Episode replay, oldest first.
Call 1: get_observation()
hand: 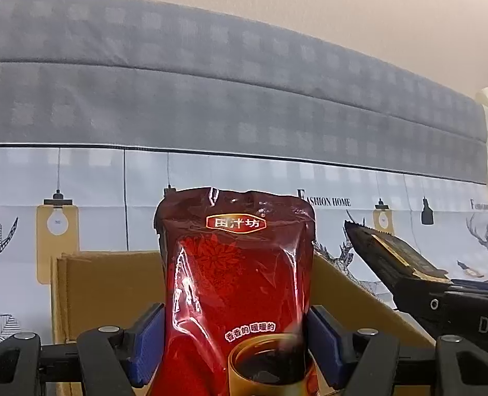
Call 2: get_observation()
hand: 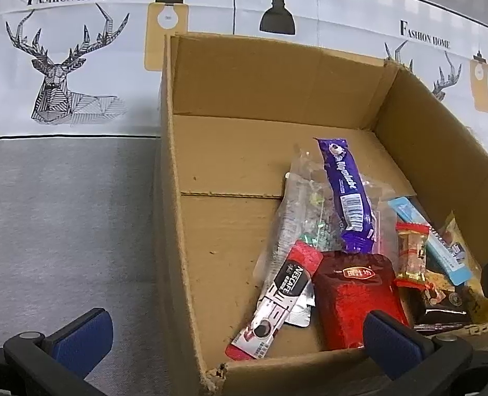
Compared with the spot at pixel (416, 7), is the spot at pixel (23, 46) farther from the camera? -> nope
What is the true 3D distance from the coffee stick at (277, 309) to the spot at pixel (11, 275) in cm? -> 22
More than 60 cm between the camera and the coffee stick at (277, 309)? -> nope
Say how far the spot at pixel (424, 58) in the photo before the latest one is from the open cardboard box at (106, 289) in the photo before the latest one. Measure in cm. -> 108
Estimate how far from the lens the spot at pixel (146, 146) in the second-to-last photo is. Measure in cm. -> 57
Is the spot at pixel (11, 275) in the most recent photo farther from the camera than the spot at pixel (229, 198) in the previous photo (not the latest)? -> yep
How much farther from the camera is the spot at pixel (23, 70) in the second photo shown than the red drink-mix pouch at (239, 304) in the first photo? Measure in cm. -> 32
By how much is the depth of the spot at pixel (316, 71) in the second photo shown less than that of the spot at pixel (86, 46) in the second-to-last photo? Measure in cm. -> 10
